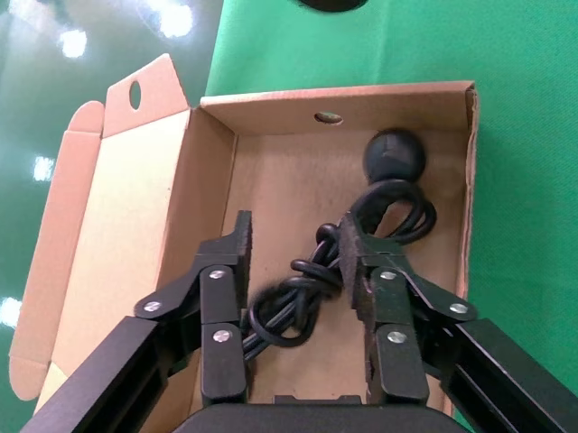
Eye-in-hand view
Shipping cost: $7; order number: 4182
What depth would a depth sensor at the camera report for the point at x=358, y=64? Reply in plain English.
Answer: Maybe 290 millimeters.
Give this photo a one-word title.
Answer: Unboxing
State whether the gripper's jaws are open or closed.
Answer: They are open.
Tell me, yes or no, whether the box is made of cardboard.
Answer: Yes, the box is made of brown cardboard.
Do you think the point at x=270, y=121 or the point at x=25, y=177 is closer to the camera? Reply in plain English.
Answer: The point at x=270, y=121, by the look of it.
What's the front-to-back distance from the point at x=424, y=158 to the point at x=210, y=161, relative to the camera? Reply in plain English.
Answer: Close to 53 millimeters.
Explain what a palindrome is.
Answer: A palindrome is a word or phrase that reads the same forwards and backwards, such as "level".
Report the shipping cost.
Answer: $7
